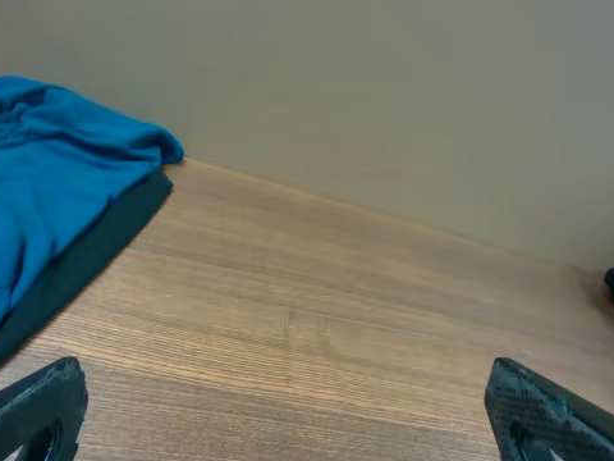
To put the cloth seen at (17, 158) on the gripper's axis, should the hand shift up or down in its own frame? Down.
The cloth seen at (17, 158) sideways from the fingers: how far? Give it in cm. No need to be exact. 27 centimeters to the left.
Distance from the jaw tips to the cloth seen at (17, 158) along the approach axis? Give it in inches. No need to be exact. 13 inches.
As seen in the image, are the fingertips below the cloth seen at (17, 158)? Yes.
